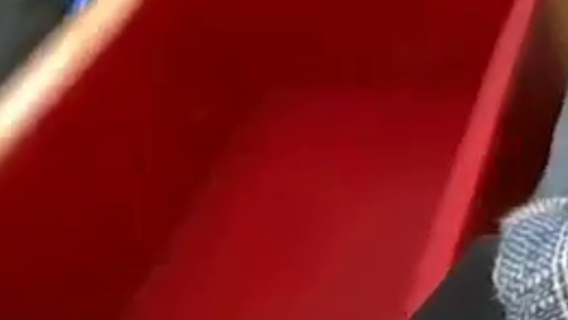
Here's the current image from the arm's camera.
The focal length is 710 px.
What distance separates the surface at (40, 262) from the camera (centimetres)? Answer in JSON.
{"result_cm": 69.1}
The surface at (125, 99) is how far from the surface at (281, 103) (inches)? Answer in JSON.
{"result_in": 7.6}
